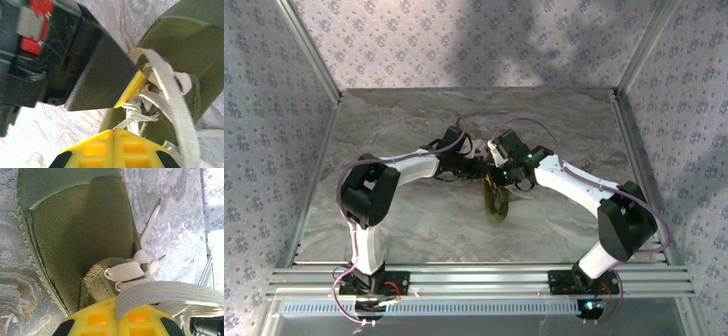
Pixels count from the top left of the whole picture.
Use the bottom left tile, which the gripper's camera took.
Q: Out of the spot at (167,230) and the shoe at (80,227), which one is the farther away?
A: The spot at (167,230), it's more distant.
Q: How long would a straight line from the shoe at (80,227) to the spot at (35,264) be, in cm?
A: 3.8 centimeters or so.
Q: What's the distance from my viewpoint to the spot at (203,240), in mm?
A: Roughly 479 millimeters.
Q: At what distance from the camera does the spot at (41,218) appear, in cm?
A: Approximately 8.0 centimeters.
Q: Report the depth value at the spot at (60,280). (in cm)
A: 8.9 centimeters, roughly.
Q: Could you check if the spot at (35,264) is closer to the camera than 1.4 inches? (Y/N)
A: N
